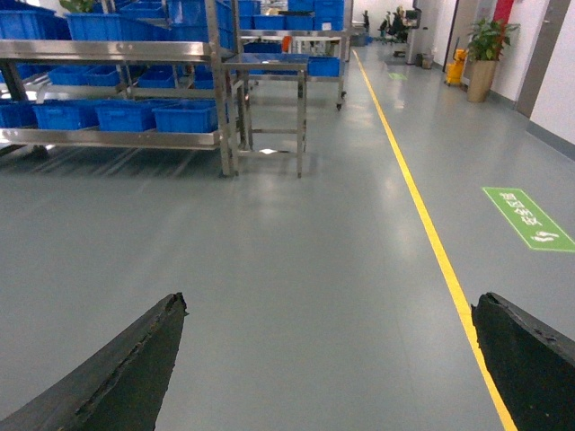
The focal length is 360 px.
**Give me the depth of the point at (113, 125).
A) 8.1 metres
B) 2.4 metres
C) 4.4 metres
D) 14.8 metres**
B

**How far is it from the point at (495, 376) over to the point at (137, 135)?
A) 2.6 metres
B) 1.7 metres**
A

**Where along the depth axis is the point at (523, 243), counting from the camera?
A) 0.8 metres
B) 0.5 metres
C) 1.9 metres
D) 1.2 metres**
C

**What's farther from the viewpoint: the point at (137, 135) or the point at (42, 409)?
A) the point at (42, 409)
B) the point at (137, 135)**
B

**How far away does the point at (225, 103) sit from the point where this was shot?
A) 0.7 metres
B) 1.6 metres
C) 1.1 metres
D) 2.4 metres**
D

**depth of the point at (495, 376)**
0.1 metres

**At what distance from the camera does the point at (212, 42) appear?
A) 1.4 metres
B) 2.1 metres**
B

